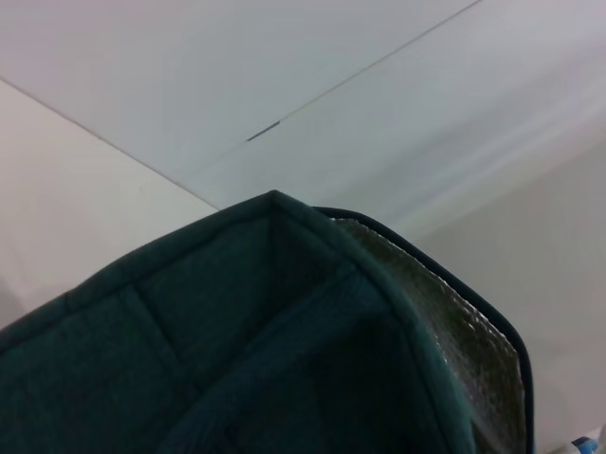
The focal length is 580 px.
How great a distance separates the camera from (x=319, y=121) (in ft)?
2.32

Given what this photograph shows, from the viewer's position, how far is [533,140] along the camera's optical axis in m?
1.25

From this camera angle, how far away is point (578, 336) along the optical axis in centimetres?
160.7

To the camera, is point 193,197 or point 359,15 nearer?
point 359,15

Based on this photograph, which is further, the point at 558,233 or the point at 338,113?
the point at 558,233

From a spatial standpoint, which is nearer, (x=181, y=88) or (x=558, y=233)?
(x=181, y=88)

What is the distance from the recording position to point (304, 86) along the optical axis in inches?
24.32

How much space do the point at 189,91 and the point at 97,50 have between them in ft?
0.35

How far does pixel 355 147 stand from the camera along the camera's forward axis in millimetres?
830

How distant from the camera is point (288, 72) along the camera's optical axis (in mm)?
579

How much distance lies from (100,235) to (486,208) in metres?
1.39

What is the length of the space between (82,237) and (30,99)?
0.12 m

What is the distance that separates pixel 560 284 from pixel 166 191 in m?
1.31

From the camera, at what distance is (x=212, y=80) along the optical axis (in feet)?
1.75

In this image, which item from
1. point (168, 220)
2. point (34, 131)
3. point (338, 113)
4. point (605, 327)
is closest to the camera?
point (34, 131)

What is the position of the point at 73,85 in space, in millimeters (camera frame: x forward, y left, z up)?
(461, 182, 112)

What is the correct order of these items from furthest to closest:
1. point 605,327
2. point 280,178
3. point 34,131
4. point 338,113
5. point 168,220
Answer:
point 605,327, point 280,178, point 338,113, point 168,220, point 34,131

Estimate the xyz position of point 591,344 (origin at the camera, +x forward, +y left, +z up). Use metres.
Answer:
(1.599, -0.786, -0.321)

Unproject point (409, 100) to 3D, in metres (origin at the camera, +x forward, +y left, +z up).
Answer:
(0.772, -0.141, 0.168)

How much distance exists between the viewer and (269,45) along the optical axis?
0.53m

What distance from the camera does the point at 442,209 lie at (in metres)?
1.46

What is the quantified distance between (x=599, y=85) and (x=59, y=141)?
3.286 ft

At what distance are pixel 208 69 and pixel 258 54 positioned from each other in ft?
0.16
